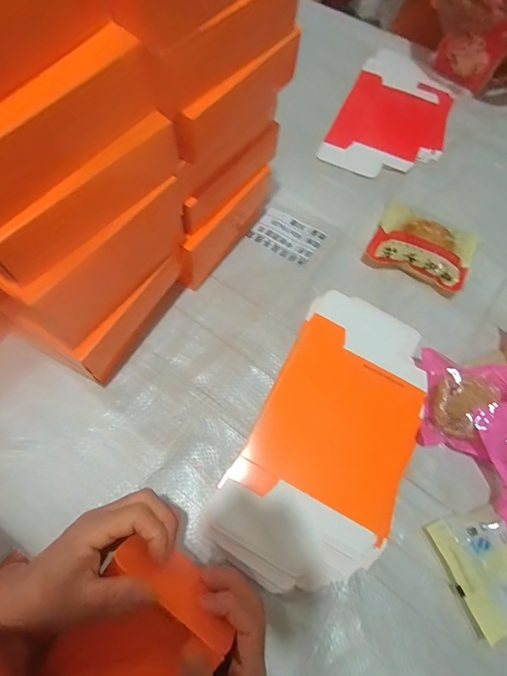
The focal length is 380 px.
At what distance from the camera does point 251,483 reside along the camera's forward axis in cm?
36.1

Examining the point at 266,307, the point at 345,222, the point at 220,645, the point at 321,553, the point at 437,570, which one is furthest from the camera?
the point at 345,222

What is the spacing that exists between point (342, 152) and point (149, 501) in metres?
0.543

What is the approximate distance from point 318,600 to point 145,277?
13.59 inches

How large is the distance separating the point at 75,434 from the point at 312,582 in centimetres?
27.0

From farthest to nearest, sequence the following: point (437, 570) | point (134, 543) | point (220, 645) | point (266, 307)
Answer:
point (266, 307) → point (437, 570) → point (134, 543) → point (220, 645)

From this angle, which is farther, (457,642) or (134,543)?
(457,642)

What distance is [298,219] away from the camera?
1.730 ft

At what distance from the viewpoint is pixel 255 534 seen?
0.337 m

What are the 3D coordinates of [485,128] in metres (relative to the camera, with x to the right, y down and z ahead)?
(0.382, -0.347, 0.627)

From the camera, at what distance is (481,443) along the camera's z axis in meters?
0.394

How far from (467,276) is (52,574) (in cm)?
52.9

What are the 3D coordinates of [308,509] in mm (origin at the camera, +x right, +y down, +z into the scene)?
(49, 156, 344)

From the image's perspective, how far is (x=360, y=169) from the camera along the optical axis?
569mm

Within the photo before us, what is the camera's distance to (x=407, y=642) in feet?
1.131

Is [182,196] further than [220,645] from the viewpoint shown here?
Yes

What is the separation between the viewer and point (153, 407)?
1.358 feet

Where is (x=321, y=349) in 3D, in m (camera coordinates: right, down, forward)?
(0.073, 0.012, 0.406)

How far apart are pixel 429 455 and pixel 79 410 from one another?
0.377m

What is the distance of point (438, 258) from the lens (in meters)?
0.481

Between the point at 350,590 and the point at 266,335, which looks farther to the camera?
the point at 266,335

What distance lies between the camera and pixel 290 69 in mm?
354

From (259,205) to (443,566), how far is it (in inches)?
18.11
